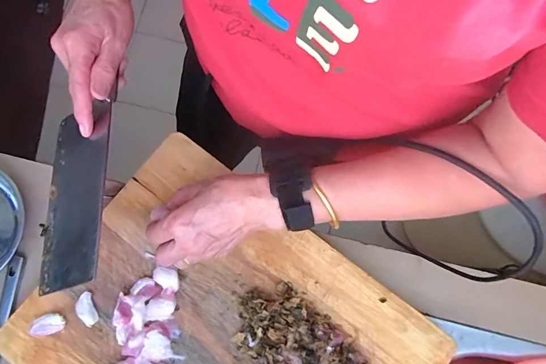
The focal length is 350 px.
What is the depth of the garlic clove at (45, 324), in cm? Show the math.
Endpoints: (28, 330), (65, 320)
Physical size ≈ 4.0 cm
Size in the image = √((65 - 28)² + (330 - 320)²) = 38 px
Distance from the camera = focal length × physical size / size in the image = 350 × 4.0 / 38 = 36.8 cm
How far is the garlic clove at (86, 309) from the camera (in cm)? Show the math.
Endpoints: (81, 294), (91, 327)
Physical size ≈ 3.6 cm
Size in the image = √((91 - 81)² + (327 - 294)²) = 34 px
Distance from the camera = focal length × physical size / size in the image = 350 × 3.6 / 34 = 37.1 cm
